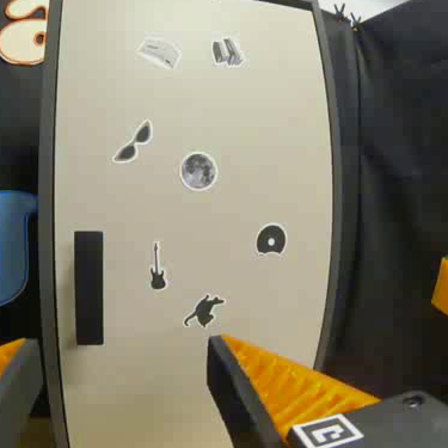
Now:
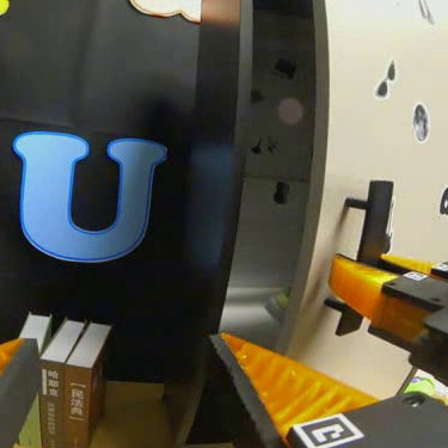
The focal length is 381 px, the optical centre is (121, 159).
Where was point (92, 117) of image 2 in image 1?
out of view
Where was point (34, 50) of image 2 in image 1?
out of view
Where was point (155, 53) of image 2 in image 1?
[22, 103]
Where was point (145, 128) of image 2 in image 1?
[15, 179]
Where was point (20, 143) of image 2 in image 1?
out of view
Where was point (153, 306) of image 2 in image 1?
hidden
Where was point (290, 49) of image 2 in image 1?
hidden
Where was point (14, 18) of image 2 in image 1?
out of view
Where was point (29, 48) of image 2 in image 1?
out of view
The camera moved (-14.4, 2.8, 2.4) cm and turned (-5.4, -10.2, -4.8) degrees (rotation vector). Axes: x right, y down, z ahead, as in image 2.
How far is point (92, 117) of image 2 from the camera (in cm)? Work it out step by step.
Match in image 1: out of view, so can't triangulate
Estimated depth ≈ 83.6 cm
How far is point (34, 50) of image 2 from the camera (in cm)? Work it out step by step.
Match in image 1: out of view, so can't triangulate
Estimated depth ≈ 82.2 cm
